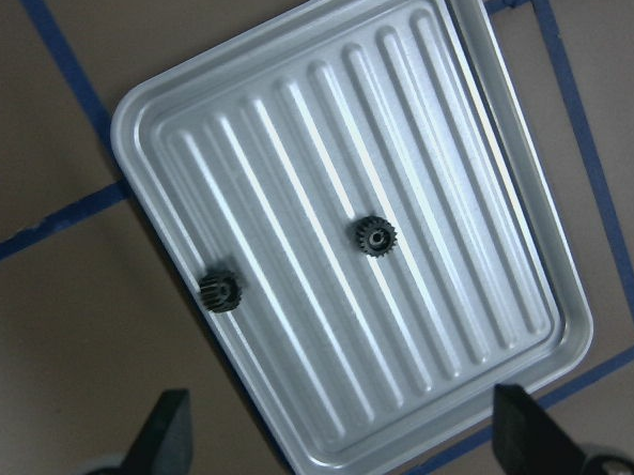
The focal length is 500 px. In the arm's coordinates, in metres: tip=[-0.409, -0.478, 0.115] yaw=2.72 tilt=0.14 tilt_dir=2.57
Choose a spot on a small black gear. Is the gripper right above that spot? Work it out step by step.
Small black gear: pixel (376, 234)
Going straight down, the gripper lands at: (292, 292)
Offset right in the picture: about 0.048 m
Offset up in the picture: about 0.032 m
Picture right, in the arm's axes = (cos(yaw), sin(yaw)) = (cos(2.72), sin(2.72)) = (-0.912, 0.409)
Picture up, in the arm's axes = (-sin(yaw), cos(yaw)) = (-0.409, -0.912)
Move = offset right * picture right + offset up * picture up = 0.048 * (-0.912, 0.409) + 0.032 * (-0.409, -0.912) = (-0.057, -0.010) m
Target = tip + move = (-0.409, -0.478) + (-0.057, -0.010) = (-0.466, -0.488) m
Length of the move = sqrt((-0.057)^2 + (-0.010)^2) = 0.058 m
Lined up (within 0.02 m)? 0.058 >= 0.02, so no
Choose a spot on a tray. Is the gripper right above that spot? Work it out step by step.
Tray: pixel (367, 103)
Going straight down, the gripper lands at: (292, 292)
Offset right in the picture: about 0.042 m
Offset up in the picture: about 0.104 m
Picture right, in the arm's axes = (cos(yaw), sin(yaw)) = (cos(2.72), sin(2.72)) = (-0.912, 0.409)
Picture up, in the arm's axes = (-sin(yaw), cos(yaw)) = (-0.409, -0.912)
Move = offset right * picture right + offset up * picture up = 0.042 * (-0.912, 0.409) + 0.104 * (-0.409, -0.912) = (-0.081, -0.078) m
Target = tip + move = (-0.409, -0.478) + (-0.081, -0.078) = (-0.490, -0.556) m
Length of the move = sqrt((-0.081)^2 + (-0.078)^2) = 0.112 m
Lined up (within 0.02 m)? 0.112 >= 0.02, so no
